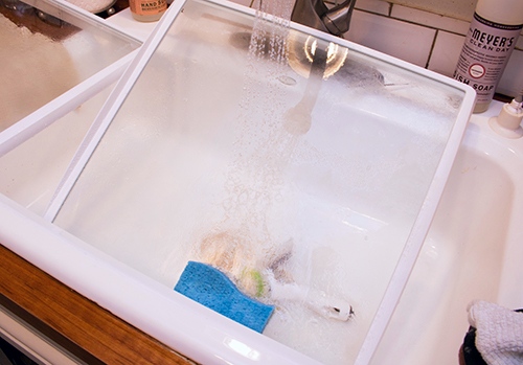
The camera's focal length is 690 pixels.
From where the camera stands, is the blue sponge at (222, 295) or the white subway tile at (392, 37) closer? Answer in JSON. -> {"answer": "blue sponge"}
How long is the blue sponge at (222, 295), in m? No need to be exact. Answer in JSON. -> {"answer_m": 0.12}
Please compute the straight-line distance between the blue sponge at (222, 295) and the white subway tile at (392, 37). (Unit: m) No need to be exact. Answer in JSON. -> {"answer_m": 0.49}
